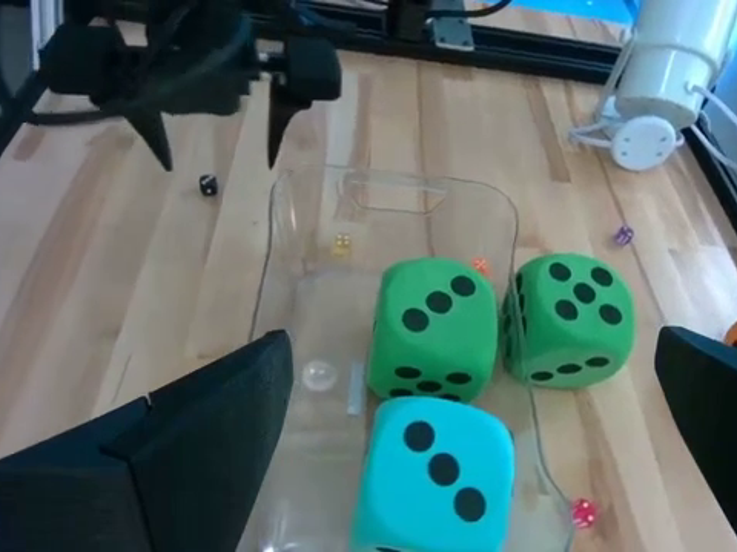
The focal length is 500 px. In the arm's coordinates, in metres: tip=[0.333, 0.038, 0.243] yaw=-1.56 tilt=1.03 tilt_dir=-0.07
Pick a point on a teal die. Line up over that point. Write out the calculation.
Teal die: pixel (438, 476)
Where the gripper would land: (415, 529)
Offset right in the image ≈ 0.011 m
Offset up in the image ≈ 0.026 m
Image right, in the arm's axes = (cos(yaw), sin(yaw)) = (cos(-1.56), sin(-1.56)) = (0.011, -1.000)
Image up, in the arm's axes = (-sin(yaw), cos(yaw)) = (1.000, 0.011)
Move = offset right · image right + offset up · image up = 0.011 · (0.011, -1.000) + 0.026 · (1.000, 0.011) = (0.026, -0.011) m
Target = tip + move = (0.333, 0.038) + (0.026, -0.011) = (0.359, 0.027) m
Distance to move = √(0.026² + (-0.011)²) = 0.028 m
Lined up before moving (within 0.02 m)? 0.028 ≥ 0.02, so no
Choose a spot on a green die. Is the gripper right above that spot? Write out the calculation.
Green die: pixel (435, 331)
Where the gripper would land: (415, 529)
Offset right in the image ≈ 0.009 m
Offset up in the image ≈ 0.112 m
Image right, in the arm's axes = (cos(yaw), sin(yaw)) = (cos(-1.56), sin(-1.56)) = (0.011, -1.000)
Image up, in the arm's axes = (-sin(yaw), cos(yaw)) = (1.000, 0.011)
Move = offset right · image right + offset up · image up = 0.009 · (0.011, -1.000) + 0.112 · (1.000, 0.011) = (0.112, -0.008) m
Target = tip + move = (0.333, 0.038) + (0.112, -0.008) = (0.445, 0.030) m
Distance to move = √(0.112² + (-0.008)²) = 0.112 m
Lined up (within 0.02 m)? 0.112 ≥ 0.02, so no
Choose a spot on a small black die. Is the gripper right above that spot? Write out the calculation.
Small black die: pixel (206, 183)
Where the gripper would land: (415, 529)
Offset right in the image ≈ -0.187 m
Offset up in the image ≈ 0.282 m
Image right, in the arm's axes = (cos(yaw), sin(yaw)) = (cos(-1.56), sin(-1.56)) = (0.011, -1.000)
Image up, in the arm's axes = (-sin(yaw), cos(yaw)) = (1.000, 0.011)
Move = offset right · image right + offset up · image up = -0.187 · (0.011, -1.000) + 0.282 · (1.000, 0.011) = (0.280, 0.190) m
Target = tip + move = (0.333, 0.038) + (0.280, 0.190) = (0.613, 0.228) m
Distance to move = √(0.280² + 0.190²) = 0.338 m
Lined up (within 0.02 m)? 0.338 ≥ 0.02, so no
